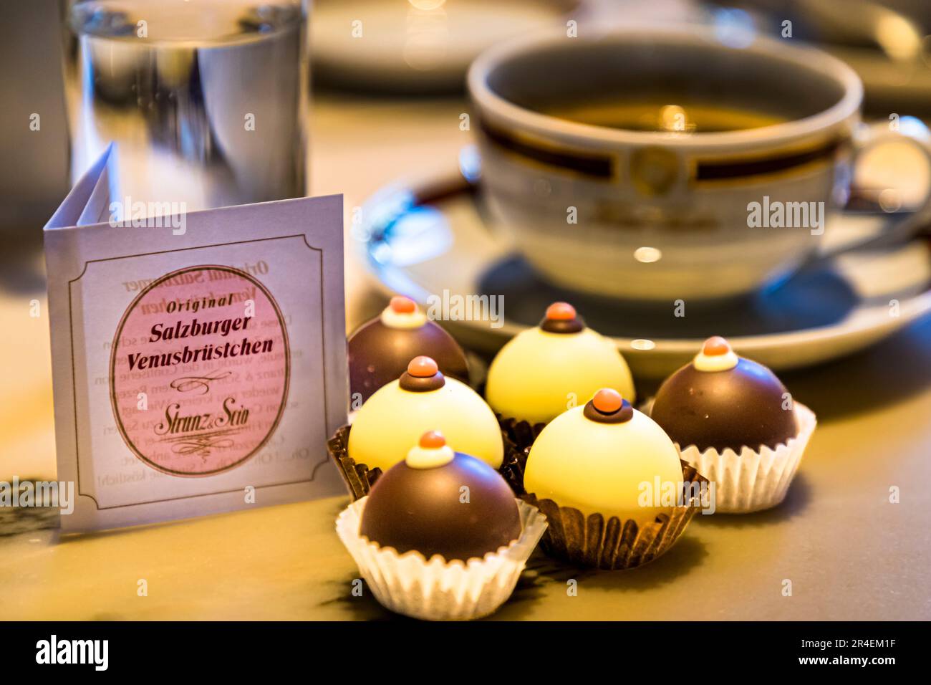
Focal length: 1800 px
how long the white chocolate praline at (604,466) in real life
3.2 cm.

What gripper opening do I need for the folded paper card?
6.4 cm.

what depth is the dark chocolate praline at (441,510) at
35.5 cm.

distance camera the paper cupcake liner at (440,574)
35.6 cm.

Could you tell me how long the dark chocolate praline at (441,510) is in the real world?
3.0 cm.

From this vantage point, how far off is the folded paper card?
39.6 cm.

